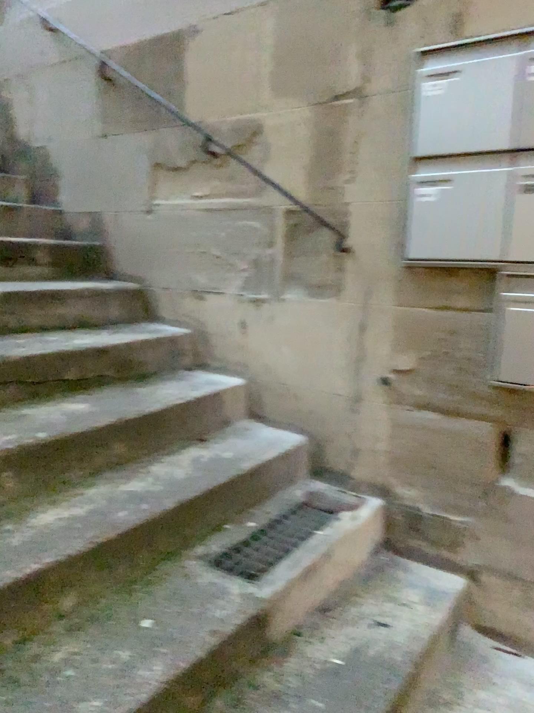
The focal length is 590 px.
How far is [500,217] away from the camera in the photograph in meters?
1.65

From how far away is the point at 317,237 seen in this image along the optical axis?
2053 mm

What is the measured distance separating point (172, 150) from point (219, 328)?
0.76 meters

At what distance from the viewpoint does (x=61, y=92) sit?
2.92 metres

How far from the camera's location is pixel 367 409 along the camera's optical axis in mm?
1998

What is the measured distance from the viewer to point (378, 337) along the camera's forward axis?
6.38 ft

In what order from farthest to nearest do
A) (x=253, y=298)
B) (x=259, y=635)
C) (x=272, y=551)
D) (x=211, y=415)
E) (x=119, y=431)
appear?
(x=253, y=298), (x=211, y=415), (x=119, y=431), (x=272, y=551), (x=259, y=635)

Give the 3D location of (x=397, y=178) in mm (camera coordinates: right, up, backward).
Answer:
(411, 530, -1852)

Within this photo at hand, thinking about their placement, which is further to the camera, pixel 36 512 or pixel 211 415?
pixel 211 415

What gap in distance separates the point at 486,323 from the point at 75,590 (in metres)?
1.29

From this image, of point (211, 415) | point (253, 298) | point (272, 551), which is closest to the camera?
point (272, 551)

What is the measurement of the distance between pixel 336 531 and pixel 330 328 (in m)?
0.67

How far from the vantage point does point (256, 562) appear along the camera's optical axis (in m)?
1.57

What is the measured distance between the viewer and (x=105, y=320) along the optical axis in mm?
2398

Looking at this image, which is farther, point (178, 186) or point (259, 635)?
point (178, 186)

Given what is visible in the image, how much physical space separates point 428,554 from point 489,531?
0.73 feet

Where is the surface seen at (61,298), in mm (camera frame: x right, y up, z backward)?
(-804, 199, -2334)

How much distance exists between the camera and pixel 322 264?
2.06 m

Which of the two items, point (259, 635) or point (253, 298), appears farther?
point (253, 298)

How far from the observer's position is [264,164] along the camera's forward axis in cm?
217

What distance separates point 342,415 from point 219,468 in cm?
49

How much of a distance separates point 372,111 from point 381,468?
1.16 m

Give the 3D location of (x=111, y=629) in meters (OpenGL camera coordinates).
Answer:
(-0.33, -0.60, -1.26)
